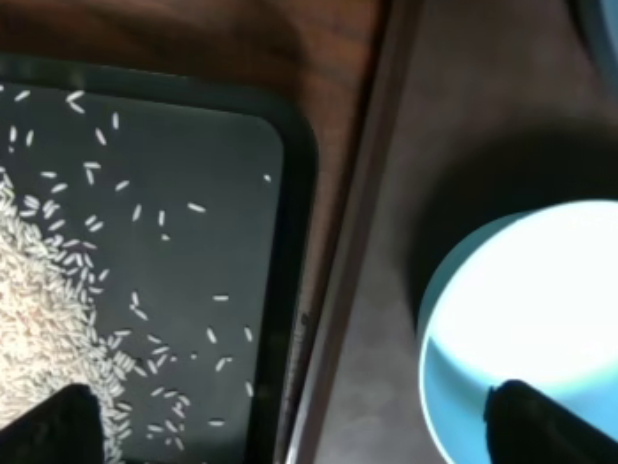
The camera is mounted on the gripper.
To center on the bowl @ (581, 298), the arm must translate right.
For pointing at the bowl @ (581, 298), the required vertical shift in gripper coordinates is down.
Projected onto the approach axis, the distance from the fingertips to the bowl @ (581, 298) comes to 13.6 cm.
